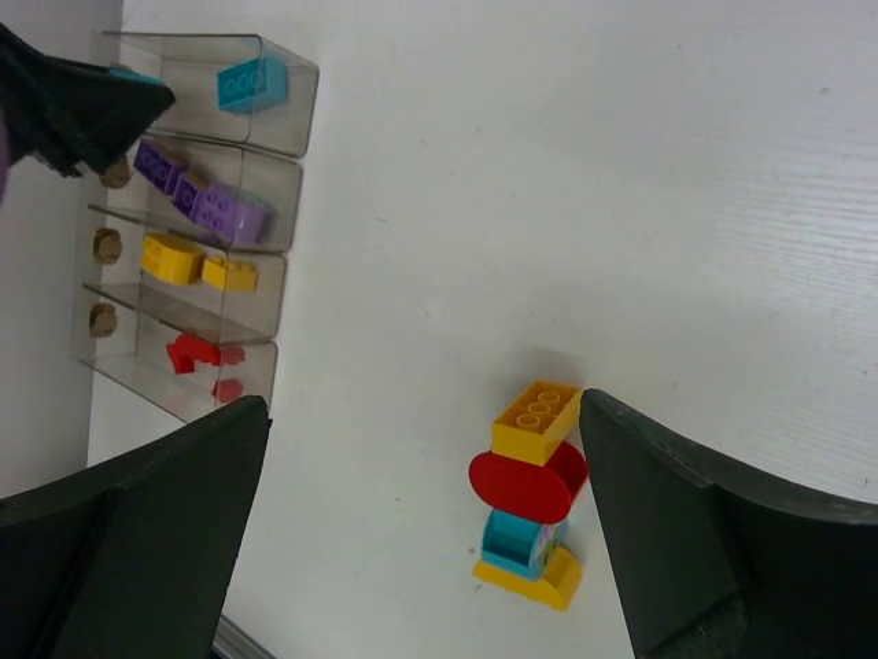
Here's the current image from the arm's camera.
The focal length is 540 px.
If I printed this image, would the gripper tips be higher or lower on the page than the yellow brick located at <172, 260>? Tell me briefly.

In the image, the gripper tips appear lower than the yellow brick located at <172, 260>.

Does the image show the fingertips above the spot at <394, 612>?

Yes.

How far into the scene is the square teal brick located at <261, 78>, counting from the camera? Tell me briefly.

Estimated at 0.397 m.

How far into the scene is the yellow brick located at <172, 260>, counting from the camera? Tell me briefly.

Estimated at 0.496 m.

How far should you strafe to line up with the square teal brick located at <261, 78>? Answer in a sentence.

That's 0.126 m left.

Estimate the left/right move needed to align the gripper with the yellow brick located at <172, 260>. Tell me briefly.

Maybe 0.241 m left.

